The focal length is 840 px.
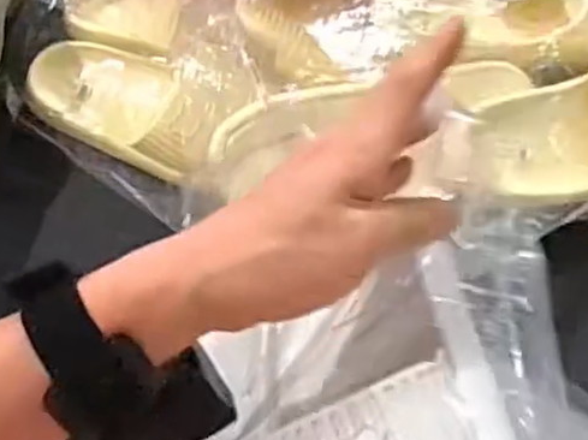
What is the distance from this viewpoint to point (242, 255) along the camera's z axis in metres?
0.278

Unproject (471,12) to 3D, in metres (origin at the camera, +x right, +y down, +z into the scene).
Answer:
(0.135, -0.161, 0.657)

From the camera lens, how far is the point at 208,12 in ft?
2.167

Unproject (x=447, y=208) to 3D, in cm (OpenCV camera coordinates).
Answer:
(5.7, -0.5, 32.8)

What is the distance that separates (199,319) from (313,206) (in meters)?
0.054

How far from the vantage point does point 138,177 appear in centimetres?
65.6

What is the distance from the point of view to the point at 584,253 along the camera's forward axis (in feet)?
2.180

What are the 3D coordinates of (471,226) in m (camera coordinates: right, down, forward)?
(0.114, 0.003, 0.571)

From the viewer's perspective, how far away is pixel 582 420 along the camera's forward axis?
1.812 feet

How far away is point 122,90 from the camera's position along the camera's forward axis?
66.4cm

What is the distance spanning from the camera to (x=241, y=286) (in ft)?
0.919

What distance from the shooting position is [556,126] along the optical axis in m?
0.616

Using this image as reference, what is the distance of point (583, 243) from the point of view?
664mm

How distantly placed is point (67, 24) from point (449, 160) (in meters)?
0.337
